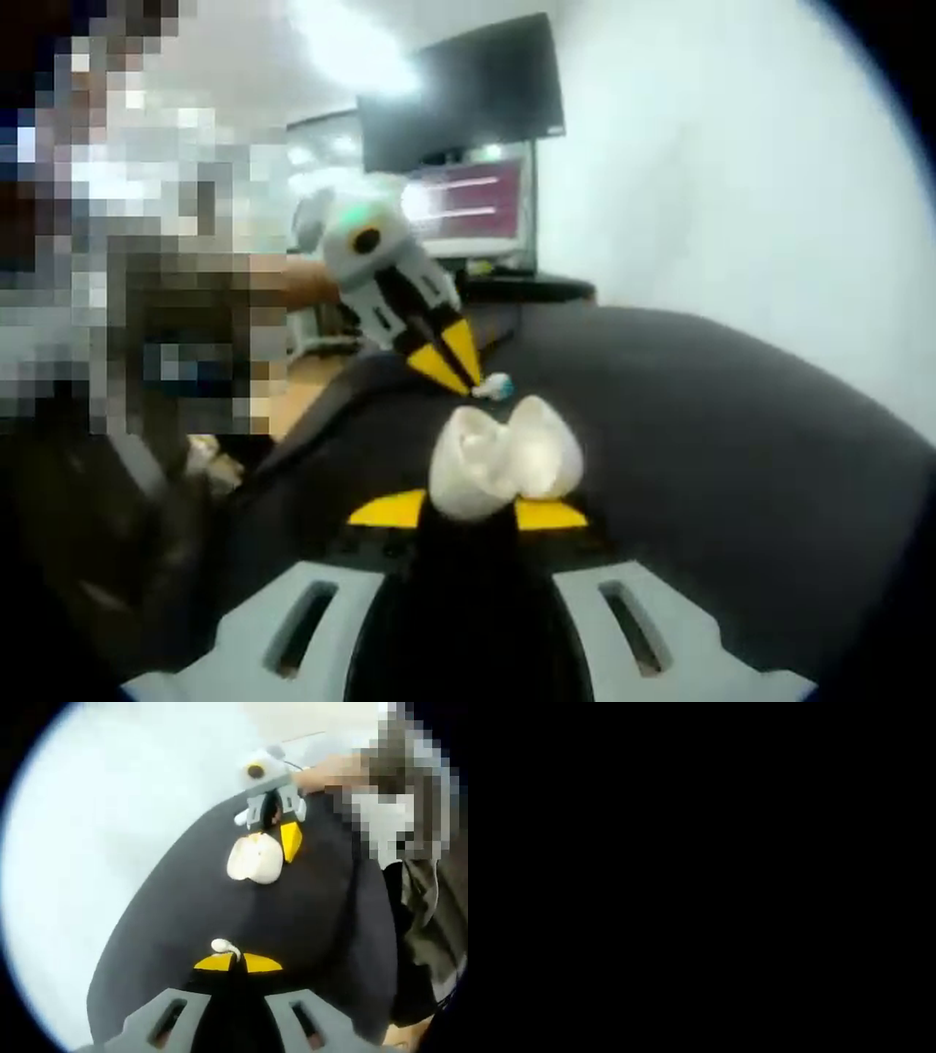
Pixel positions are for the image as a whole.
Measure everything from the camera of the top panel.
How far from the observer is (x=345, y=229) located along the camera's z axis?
19.3 cm

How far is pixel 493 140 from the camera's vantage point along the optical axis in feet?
1.969

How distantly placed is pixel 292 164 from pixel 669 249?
3022 mm

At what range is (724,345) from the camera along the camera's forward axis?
36.4cm

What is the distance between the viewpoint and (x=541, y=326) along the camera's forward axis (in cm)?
45.5

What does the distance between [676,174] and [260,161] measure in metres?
3.215

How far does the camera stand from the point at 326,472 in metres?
0.139

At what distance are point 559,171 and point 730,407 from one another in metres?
1.729

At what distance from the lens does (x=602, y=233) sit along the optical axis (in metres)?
1.146

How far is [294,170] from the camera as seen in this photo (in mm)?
2173

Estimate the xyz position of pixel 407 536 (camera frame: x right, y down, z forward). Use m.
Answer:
(-0.018, 0.053, 0.077)

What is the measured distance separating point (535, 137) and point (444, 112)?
285 millimetres

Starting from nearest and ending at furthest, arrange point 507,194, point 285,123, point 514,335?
point 514,335
point 507,194
point 285,123

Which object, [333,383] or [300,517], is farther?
[333,383]

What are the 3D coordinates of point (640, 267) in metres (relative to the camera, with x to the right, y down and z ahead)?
(0.576, -0.284, 0.900)

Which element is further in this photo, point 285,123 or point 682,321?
point 285,123

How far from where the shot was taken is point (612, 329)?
0.445 metres

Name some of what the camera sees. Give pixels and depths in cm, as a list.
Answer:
- dark monitor (465, 91): 56.8 cm
- open white charging case (504, 456): 10.5 cm
